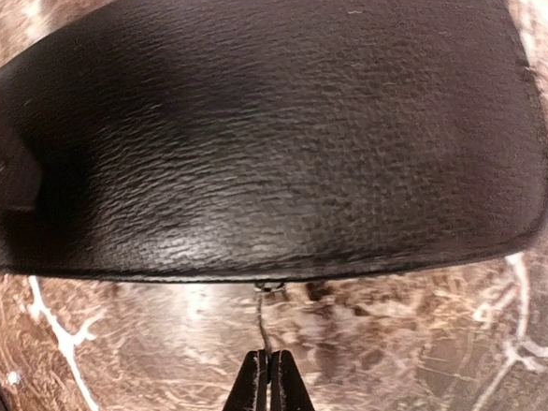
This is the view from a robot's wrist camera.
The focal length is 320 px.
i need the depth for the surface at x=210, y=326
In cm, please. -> about 12.1 centimeters
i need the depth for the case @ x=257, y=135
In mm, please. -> about 103 millimeters
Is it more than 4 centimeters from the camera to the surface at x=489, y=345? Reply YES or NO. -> YES
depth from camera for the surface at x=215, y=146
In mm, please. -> about 106 millimeters
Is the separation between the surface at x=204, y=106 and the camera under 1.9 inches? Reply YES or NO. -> NO
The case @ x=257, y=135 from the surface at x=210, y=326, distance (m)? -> about 0.076 meters
